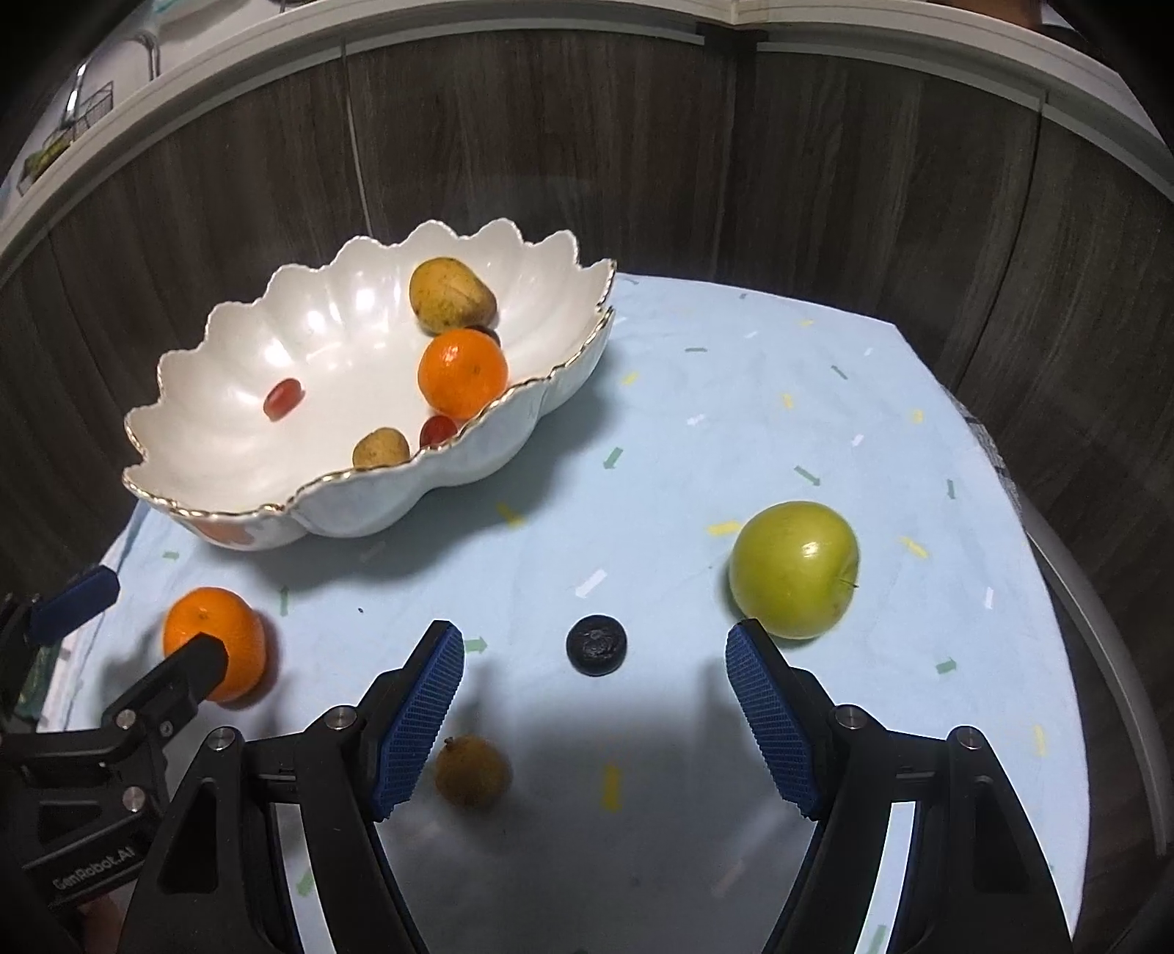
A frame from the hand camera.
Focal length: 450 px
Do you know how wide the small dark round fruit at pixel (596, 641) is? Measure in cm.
2.1
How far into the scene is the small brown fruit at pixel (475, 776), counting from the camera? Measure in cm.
11.0
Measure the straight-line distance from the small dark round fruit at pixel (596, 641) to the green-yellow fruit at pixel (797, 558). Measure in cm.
7.1
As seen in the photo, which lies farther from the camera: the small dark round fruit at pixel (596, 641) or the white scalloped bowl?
white scalloped bowl
